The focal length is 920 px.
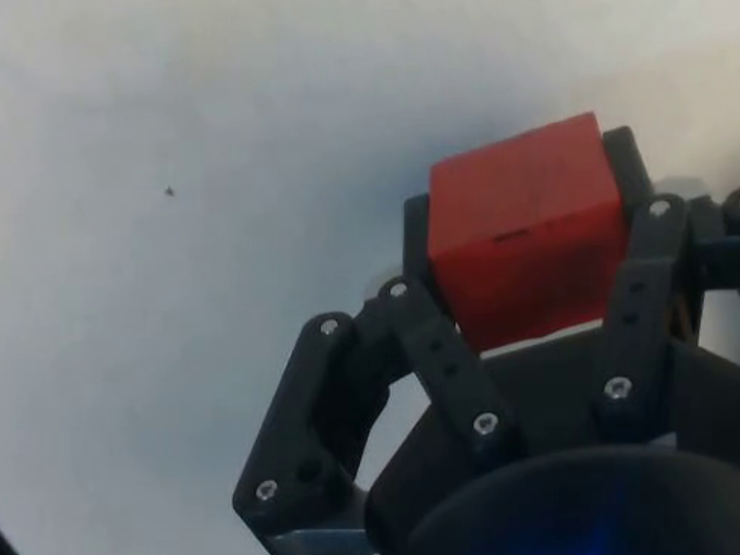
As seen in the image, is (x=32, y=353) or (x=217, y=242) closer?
(x=217, y=242)

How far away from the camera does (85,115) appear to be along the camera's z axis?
0.33 m

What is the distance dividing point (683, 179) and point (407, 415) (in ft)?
0.52

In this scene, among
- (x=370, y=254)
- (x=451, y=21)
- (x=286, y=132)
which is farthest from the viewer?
(x=370, y=254)

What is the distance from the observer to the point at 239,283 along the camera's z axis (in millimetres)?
372

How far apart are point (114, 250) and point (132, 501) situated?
154 millimetres

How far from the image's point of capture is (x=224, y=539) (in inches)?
18.52

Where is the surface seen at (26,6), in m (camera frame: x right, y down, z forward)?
(-0.112, -0.088, 0.311)

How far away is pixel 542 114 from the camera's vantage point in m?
0.32

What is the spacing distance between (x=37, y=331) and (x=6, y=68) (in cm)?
11.9

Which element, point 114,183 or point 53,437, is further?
point 53,437

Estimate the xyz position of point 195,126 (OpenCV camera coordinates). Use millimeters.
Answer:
(-61, -53, 331)

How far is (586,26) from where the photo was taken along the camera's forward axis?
29.8cm

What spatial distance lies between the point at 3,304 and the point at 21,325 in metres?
0.01

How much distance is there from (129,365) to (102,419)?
39mm

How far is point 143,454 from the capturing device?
0.44m

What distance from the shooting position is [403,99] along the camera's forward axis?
0.32 meters

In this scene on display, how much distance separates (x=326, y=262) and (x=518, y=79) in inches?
4.06

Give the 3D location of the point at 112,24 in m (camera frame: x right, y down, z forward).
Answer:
(-0.084, -0.083, 0.313)

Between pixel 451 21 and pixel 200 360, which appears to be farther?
pixel 200 360

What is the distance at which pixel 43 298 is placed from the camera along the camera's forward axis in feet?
1.26

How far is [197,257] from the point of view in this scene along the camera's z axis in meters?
0.37

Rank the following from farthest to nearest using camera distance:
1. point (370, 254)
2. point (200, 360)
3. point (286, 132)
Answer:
point (200, 360) > point (370, 254) > point (286, 132)
